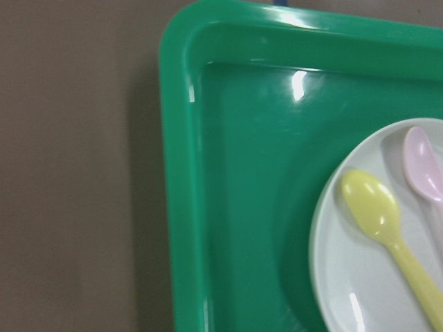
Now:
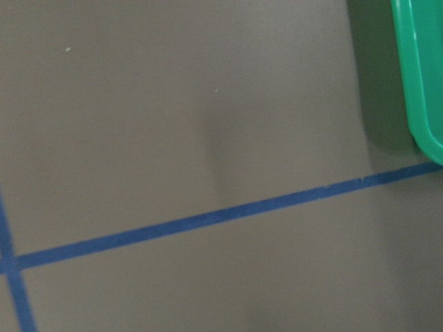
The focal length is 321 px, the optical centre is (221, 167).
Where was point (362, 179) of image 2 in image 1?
out of view
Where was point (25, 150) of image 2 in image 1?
out of view
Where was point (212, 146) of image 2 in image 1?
out of view
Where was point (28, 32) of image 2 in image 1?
out of view
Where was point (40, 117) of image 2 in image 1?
out of view
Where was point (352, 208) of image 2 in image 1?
out of view
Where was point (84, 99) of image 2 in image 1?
out of view
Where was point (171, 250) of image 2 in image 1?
out of view
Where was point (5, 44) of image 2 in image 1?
out of view
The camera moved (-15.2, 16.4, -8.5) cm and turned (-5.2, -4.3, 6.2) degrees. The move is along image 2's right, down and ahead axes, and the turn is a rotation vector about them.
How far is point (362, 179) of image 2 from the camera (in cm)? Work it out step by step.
In image 1: out of view, so can't triangulate
Depth ≈ 27.8 cm
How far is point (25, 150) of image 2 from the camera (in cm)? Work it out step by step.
In image 1: out of view, so can't triangulate
Depth ≈ 23.0 cm
